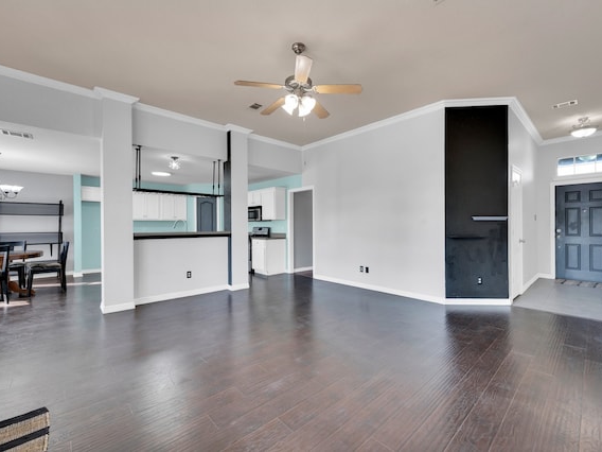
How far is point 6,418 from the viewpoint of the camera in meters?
1.84

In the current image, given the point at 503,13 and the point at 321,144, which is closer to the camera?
the point at 503,13

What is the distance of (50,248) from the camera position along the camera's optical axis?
7.11 metres

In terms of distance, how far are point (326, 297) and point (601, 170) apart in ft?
18.7

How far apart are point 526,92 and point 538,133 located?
2.26m

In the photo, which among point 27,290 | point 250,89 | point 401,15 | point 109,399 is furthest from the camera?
point 27,290

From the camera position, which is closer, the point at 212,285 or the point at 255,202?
the point at 212,285

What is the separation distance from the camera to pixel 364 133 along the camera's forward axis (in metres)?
5.19

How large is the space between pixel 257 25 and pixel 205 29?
476mm

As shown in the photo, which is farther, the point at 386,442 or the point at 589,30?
the point at 589,30

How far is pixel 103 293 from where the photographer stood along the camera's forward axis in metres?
3.86

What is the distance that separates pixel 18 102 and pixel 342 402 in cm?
456

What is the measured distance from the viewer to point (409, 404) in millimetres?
1878

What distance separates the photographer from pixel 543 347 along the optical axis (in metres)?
2.66

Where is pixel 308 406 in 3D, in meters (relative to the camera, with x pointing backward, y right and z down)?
(-1.88, 0.06, 1.18)

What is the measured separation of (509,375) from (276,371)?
1.83 metres

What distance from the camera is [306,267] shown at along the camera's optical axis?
727 cm

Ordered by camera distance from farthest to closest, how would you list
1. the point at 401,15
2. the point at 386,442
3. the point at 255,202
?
the point at 255,202 → the point at 401,15 → the point at 386,442

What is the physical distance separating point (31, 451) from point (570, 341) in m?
4.25

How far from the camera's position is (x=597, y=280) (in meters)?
5.30

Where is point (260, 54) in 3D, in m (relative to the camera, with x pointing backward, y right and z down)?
(-2.96, -0.41, -1.75)

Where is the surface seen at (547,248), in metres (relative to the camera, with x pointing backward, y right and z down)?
(-5.85, 5.14, 0.47)

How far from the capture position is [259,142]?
5726 millimetres
